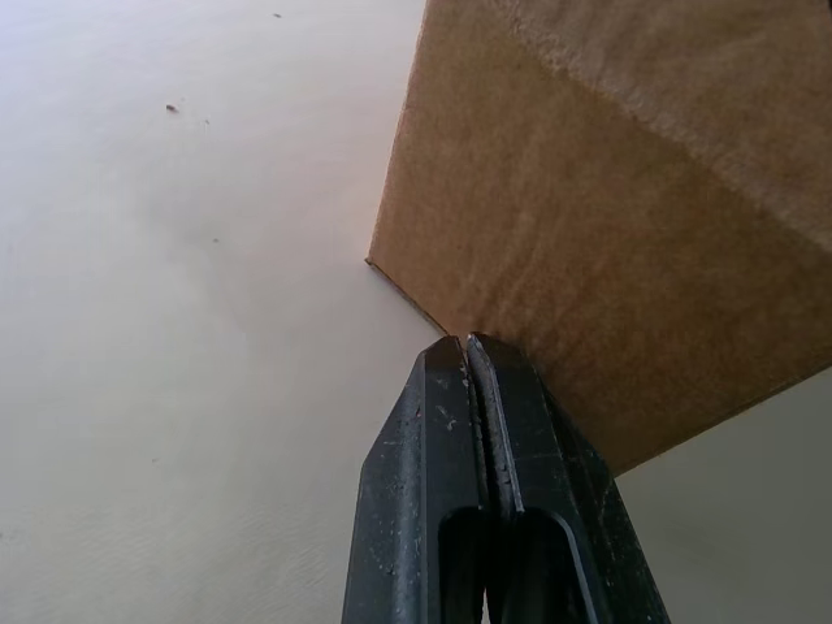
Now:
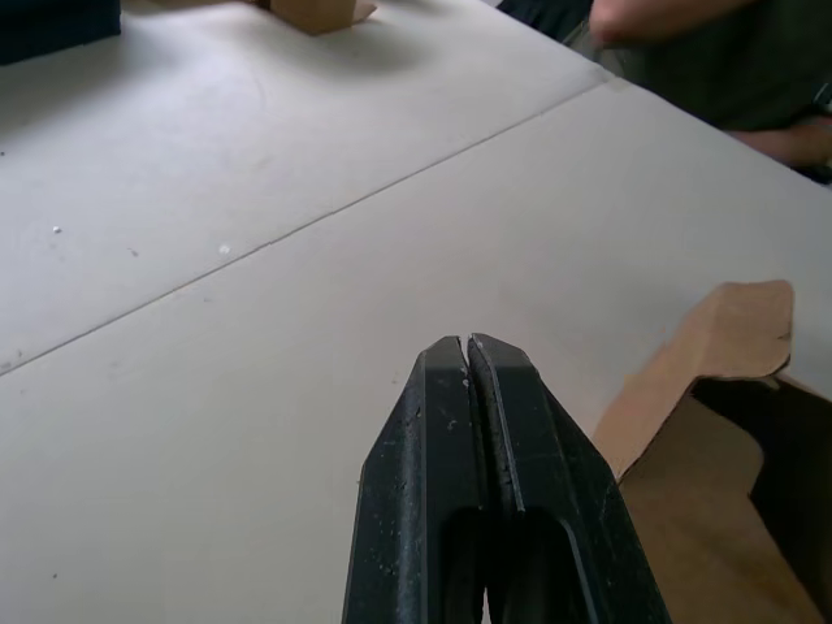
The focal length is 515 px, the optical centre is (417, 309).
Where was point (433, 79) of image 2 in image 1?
out of view
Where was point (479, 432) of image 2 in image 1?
on the gripper
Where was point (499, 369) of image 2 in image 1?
on the gripper
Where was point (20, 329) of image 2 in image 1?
out of view
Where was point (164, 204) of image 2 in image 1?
out of view
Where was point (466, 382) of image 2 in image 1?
on the gripper
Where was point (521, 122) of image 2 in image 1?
out of view
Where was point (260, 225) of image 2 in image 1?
out of view
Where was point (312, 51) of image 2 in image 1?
out of view
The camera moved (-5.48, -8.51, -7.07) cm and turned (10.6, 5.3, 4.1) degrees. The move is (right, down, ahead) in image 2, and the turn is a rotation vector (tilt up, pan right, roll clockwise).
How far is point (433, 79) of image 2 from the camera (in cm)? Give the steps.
Match in image 1: out of view, so can't triangulate
Estimated depth ≈ 43.2 cm
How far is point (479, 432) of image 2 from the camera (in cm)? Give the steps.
Match in image 1: it moves with the camera, so can't triangulate
Estimated depth ≈ 6.9 cm
